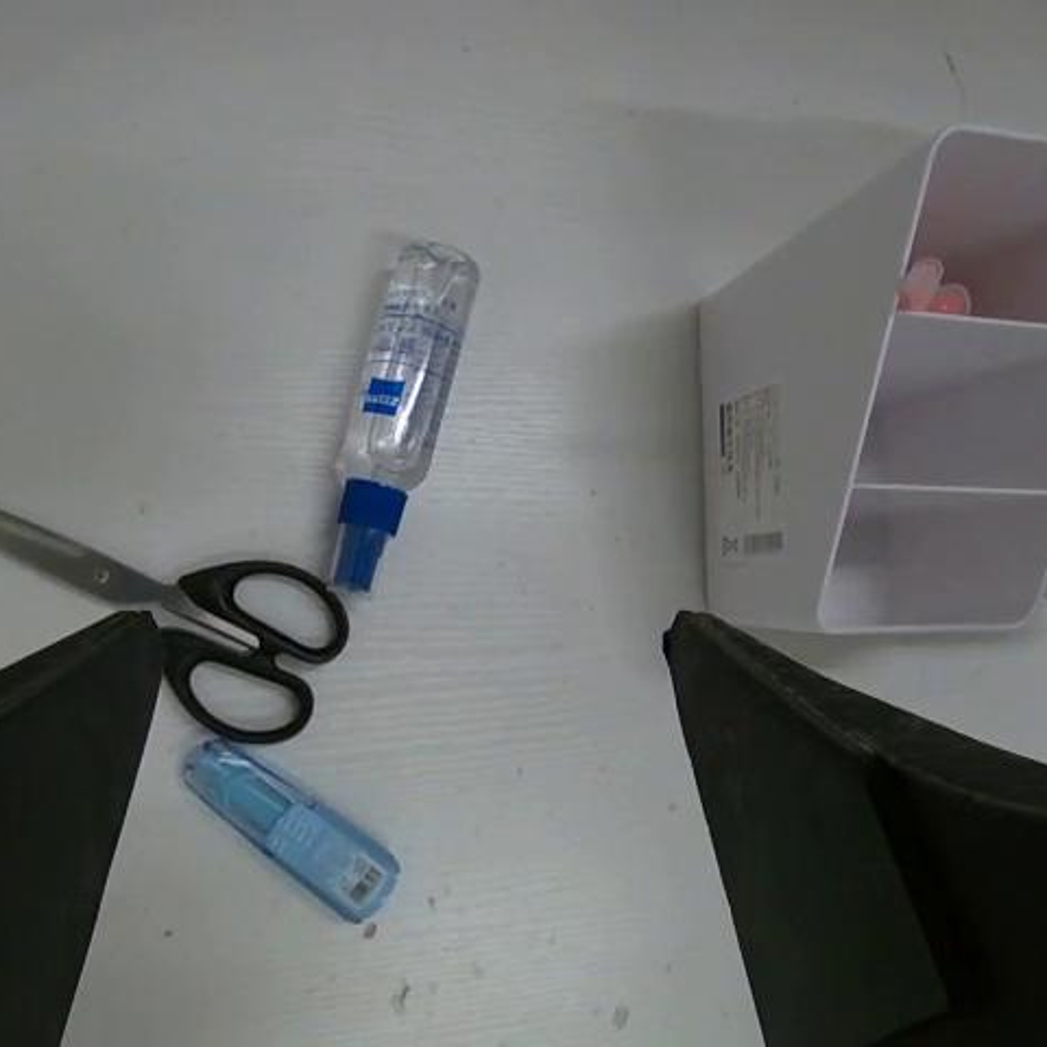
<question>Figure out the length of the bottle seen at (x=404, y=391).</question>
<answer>I make the bottle seen at (x=404, y=391) about 5.1 inches.</answer>
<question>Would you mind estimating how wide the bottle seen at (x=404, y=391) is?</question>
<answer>1.2 inches, roughly.</answer>
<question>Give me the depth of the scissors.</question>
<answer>Close to 11.7 inches.</answer>
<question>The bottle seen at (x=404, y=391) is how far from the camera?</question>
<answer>Approximately 11.7 inches.</answer>
